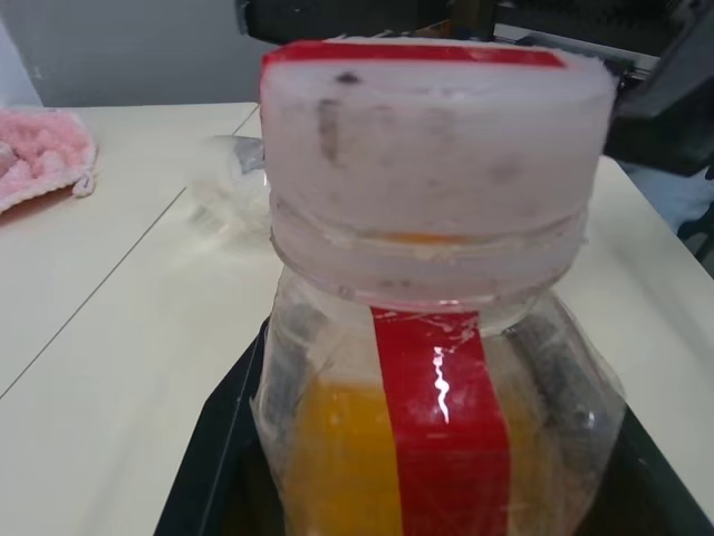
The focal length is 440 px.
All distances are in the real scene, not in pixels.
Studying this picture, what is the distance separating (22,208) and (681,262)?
0.539 metres

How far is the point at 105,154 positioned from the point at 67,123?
66 millimetres

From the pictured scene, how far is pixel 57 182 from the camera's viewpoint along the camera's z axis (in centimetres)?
39.9

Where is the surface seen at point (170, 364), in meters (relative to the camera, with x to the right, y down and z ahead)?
(-0.104, 0.052, 0.236)

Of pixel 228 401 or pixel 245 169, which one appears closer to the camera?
pixel 228 401

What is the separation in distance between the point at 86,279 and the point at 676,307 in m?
0.378

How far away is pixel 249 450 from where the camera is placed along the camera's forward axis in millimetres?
61

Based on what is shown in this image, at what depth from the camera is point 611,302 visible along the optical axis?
25.7cm

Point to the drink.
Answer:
(345,452)

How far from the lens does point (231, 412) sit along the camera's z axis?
0.065m

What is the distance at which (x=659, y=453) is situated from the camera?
0.208 feet

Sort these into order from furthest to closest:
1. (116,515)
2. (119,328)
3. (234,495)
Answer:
1. (119,328)
2. (116,515)
3. (234,495)

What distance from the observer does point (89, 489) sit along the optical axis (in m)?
0.182

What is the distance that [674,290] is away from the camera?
262mm

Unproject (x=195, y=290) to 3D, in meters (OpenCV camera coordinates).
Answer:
(-0.108, 0.014, 0.286)

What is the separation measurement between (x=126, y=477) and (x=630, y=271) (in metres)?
0.300

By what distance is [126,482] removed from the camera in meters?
0.184

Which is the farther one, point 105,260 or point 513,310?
point 105,260
